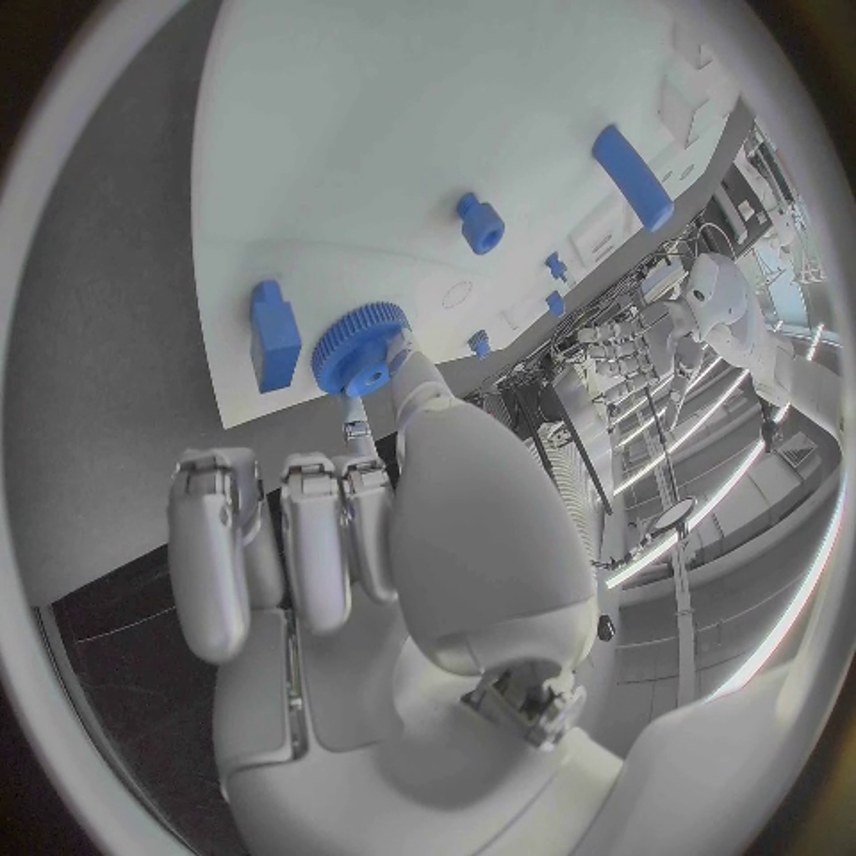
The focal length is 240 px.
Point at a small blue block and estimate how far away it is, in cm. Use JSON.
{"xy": [271, 332], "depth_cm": 6.4}
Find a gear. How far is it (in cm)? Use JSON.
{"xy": [357, 350], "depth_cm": 12.0}
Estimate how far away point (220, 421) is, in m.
0.120
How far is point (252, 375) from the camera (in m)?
0.102
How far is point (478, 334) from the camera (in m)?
0.237
